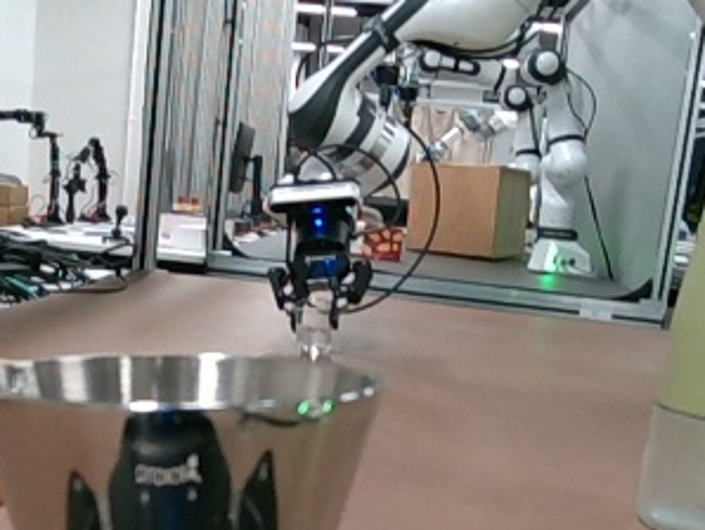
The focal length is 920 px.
Q1. Camera distance of point (79,365)? A rough figure will do.
A1. 13 cm.

Q2. depth of point (419,34)
A rough figure will do.
A2. 124 cm.

Q3. Point (661,398) is how far from the camera? A rough figure will do.
A3. 64 cm.

